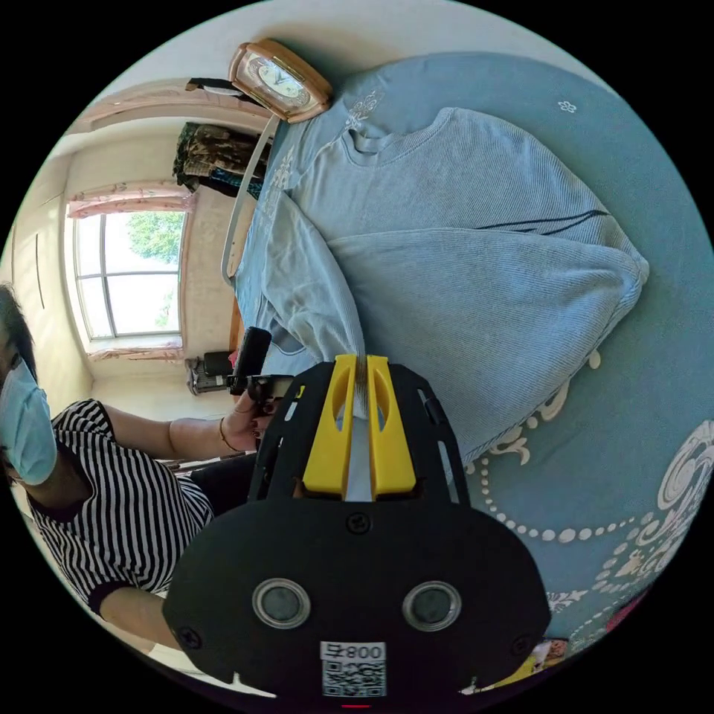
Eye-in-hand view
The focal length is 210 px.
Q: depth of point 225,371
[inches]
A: 153.5 in
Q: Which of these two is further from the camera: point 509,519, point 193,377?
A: point 193,377
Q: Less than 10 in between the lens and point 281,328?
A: nope
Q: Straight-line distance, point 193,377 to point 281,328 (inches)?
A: 178.7 in
